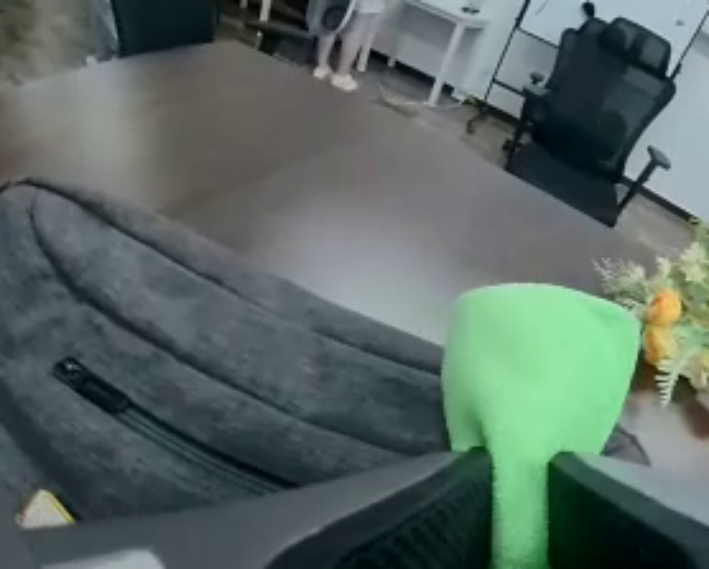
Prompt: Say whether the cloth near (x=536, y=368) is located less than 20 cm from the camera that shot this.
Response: Yes

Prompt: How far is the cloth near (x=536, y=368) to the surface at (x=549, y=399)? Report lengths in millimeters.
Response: 10 mm

